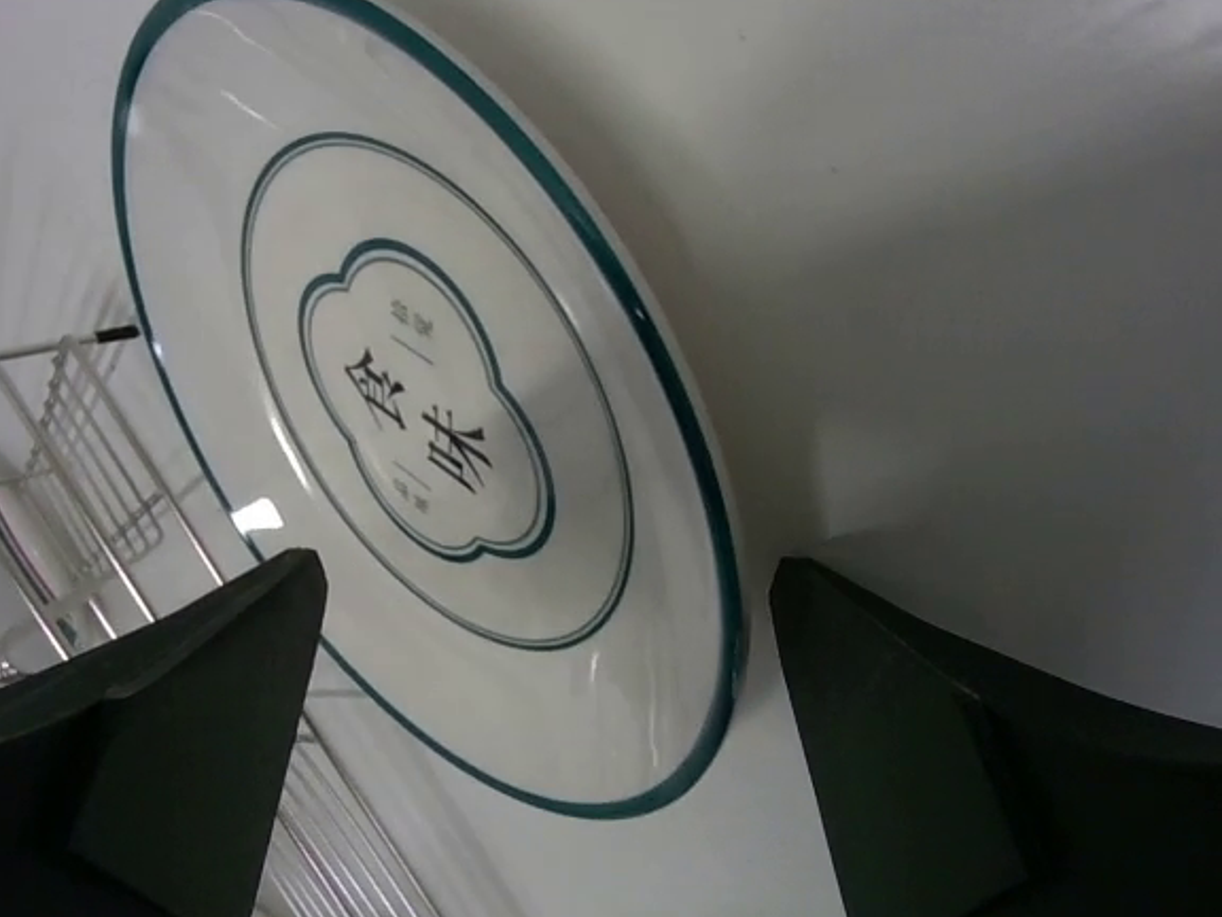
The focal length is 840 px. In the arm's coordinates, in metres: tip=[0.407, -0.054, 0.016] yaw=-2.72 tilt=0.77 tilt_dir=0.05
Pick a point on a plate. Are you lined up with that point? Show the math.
Plate: pixel (423, 370)
Going straight down, the gripper lands at: (620, 517)
Offset right in the picture ≈ -0.055 m
Offset up in the picture ≈ 0.012 m
Picture right, in the arm's axes = (cos(yaw), sin(yaw)) = (cos(-2.72), sin(-2.72)) = (-0.912, -0.409)
Picture up, in the arm's axes = (-sin(yaw), cos(yaw)) = (0.409, -0.912)
Move = offset right * picture right + offset up * picture up = -0.055 * (-0.912, -0.409) + 0.012 * (0.409, -0.912) = (0.055, 0.012) m
New position = tip + move = (0.407, -0.054) + (0.055, 0.012) = (0.462, -0.042) m
Distance to move = sqrt(0.055^2 + 0.012^2) = 0.056 m
Lined up (within 0.02 m)? 0.056 >= 0.02, so no
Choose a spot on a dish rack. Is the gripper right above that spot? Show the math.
Dish rack: pixel (342, 884)
Going straight down, the gripper lands at: (620, 517)
Offset right in the picture ≈ -0.195 m
Offset up in the picture ≈ -0.388 m
Picture right, in the arm's axes = (cos(yaw), sin(yaw)) = (cos(-2.72), sin(-2.72)) = (-0.912, -0.409)
Picture up, in the arm's axes = (-sin(yaw), cos(yaw)) = (0.409, -0.912)
Move = offset right * picture right + offset up * picture up = -0.195 * (-0.912, -0.409) + (-0.388) * (0.409, -0.912) = (0.019, 0.434) m
New position = tip + move = (0.407, -0.054) + (0.019, 0.434) = (0.426, 0.380) m
Distance to move = sqrt(0.019^2 + 0.434^2) = 0.434 m
Lined up (within 0.02 m)? 0.434 >= 0.02, so no
